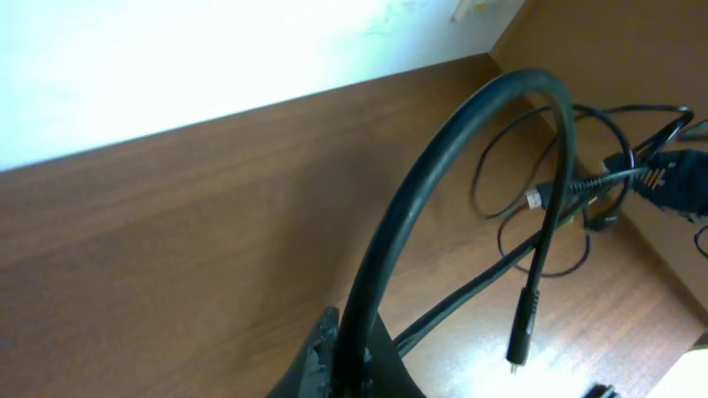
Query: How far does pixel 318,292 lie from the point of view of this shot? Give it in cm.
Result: Pixel 318,292 sits about 57.4 centimeters away.
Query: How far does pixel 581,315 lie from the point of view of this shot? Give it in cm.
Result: Pixel 581,315 sits about 68.0 centimeters away.
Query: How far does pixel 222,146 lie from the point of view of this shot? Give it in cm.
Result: Pixel 222,146 sits about 65.4 centimeters away.
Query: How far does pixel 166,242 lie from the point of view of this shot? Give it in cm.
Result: Pixel 166,242 sits about 55.2 centimeters away.
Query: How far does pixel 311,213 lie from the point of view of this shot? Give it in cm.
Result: Pixel 311,213 sits about 63.5 centimeters away.
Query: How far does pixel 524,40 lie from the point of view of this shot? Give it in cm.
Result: Pixel 524,40 sits about 91.3 centimeters away.
